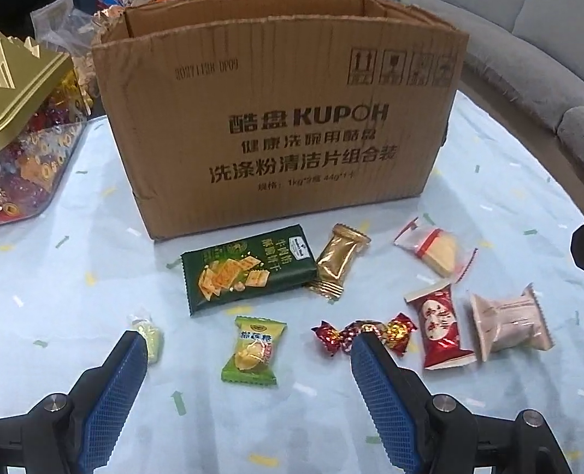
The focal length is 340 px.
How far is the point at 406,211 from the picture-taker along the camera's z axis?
0.891ft

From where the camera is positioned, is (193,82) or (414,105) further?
(414,105)

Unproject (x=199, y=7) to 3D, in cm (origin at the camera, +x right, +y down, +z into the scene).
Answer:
(-7.3, -19.9, 23.3)

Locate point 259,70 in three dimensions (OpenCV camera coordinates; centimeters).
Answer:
(-1.5, -8.7, 16.1)

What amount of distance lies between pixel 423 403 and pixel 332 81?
0.166 meters

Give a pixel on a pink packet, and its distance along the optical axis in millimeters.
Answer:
(510, 323), 179 millimeters

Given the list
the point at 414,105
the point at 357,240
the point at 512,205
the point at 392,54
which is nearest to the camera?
the point at 392,54

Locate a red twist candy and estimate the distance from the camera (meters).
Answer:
(397, 331), 0.191 meters

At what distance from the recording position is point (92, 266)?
22.1 cm

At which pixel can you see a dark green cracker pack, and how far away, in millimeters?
(247,272), 208 millimeters

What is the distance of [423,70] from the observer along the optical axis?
0.184m

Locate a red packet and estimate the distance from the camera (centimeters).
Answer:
[442,327], 18.5 centimeters

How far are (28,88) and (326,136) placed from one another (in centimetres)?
28.1

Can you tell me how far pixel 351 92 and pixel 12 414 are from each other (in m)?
0.299

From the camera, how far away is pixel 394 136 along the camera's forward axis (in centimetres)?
22.1

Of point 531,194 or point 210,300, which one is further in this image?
point 531,194

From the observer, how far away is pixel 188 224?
231mm

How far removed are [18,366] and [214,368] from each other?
144 millimetres

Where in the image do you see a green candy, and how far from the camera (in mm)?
(255, 352), 175 mm

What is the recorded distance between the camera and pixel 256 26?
0.464 ft

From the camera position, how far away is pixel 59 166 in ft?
0.934

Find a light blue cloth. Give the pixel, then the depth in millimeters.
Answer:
(34, 259), 220 millimeters

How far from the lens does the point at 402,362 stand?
0.615 feet
